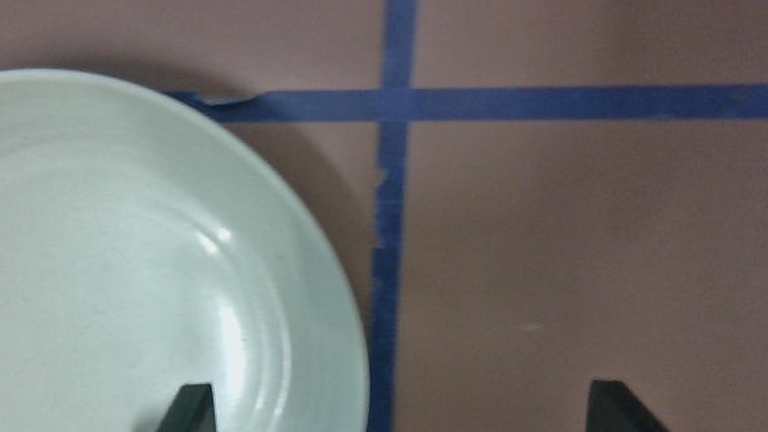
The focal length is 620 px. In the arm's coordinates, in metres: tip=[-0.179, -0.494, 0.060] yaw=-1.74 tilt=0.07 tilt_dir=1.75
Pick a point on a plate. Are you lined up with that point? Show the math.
Plate: pixel (115, 256)
Where the gripper would land: (403, 326)
Gap right in the image ≈ -0.099 m
Gap up in the image ≈ 0.026 m
Image right, in the arm's axes = (cos(yaw), sin(yaw)) = (cos(-1.74), sin(-1.74)) = (-0.168, -0.986)
Image up, in the arm's axes = (-sin(yaw), cos(yaw)) = (0.986, -0.168)
Move = gap right × image right + gap up × image up = -0.099 × (-0.168, -0.986) + 0.026 × (0.986, -0.168) = (0.042, 0.093) m
Target = tip + move = (-0.179, -0.494) + (0.042, 0.093) = (-0.137, -0.401) m
Length of the move = √(0.042² + 0.093²) = 0.102 m
Lined up (within 0.02 m)? 0.102 ≥ 0.02, so no
